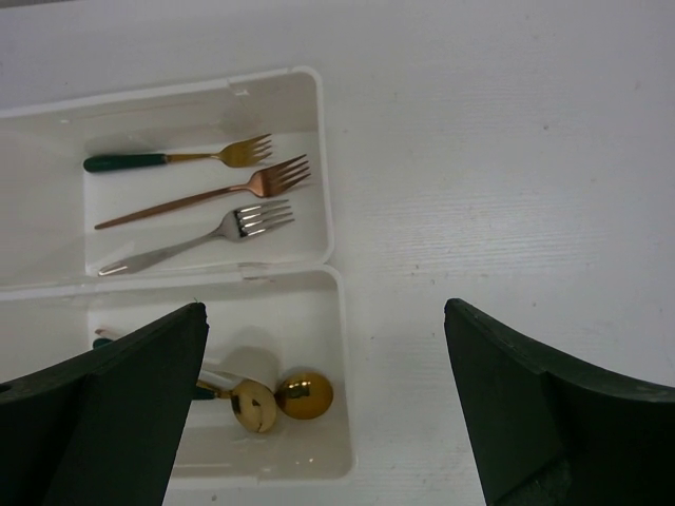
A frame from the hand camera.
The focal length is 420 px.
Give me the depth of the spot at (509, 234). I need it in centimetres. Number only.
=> 35.5
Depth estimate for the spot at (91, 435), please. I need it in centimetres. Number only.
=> 8.0
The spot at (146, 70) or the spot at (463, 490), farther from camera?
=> spot at (146, 70)
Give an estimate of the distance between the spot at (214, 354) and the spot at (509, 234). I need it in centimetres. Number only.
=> 27.9
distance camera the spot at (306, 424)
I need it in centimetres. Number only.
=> 35.7
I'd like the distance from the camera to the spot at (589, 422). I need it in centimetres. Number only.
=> 6.2
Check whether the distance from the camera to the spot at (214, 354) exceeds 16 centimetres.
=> Yes.
